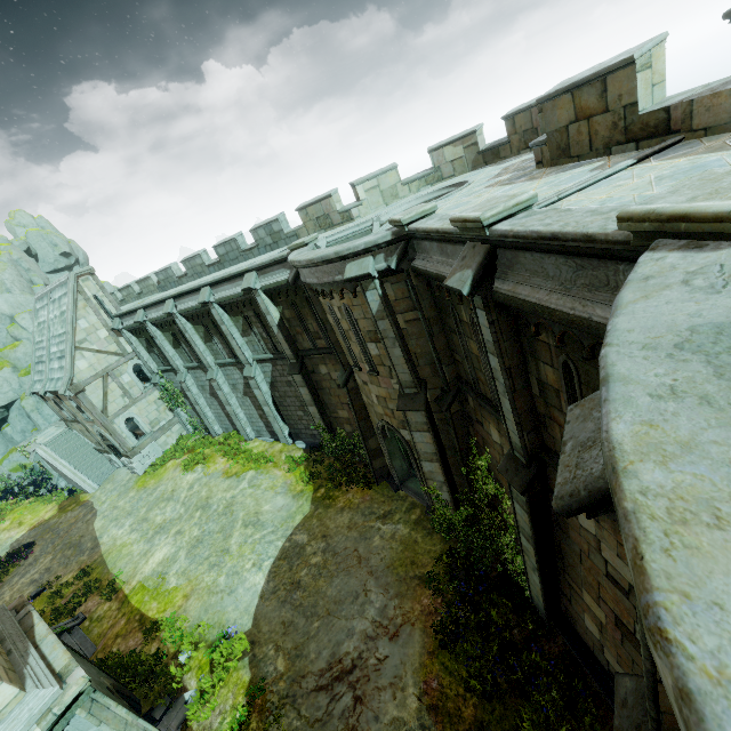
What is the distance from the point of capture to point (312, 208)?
675 inches

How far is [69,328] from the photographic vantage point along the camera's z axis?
2298 cm

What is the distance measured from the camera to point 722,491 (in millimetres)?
1186

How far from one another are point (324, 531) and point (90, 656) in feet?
33.0

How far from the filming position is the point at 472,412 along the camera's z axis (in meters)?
10.7

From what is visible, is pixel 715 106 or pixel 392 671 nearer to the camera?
pixel 715 106

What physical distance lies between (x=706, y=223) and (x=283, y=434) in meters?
20.8

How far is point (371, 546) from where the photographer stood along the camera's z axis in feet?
45.6

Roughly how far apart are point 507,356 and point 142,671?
1539 cm

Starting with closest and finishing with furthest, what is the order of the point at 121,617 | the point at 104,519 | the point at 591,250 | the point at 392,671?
the point at 591,250 < the point at 392,671 < the point at 121,617 < the point at 104,519

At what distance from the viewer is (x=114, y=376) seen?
82.0 feet

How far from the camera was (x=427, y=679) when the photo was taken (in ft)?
31.9

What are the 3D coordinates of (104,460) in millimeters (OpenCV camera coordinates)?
(-20340, 7433, 28484)

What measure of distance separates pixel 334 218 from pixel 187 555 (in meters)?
16.8

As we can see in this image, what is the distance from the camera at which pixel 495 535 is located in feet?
40.4

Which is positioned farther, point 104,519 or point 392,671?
point 104,519

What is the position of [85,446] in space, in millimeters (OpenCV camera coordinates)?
(-22200, 6375, 28938)

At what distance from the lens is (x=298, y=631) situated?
12141mm

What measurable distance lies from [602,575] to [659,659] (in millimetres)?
7876

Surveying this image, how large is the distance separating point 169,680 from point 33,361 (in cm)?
2648

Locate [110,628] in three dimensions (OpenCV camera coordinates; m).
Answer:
(-10.44, 10.77, 14.95)

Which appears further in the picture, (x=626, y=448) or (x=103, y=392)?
(x=103, y=392)

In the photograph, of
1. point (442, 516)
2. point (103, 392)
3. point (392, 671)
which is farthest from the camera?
point (103, 392)
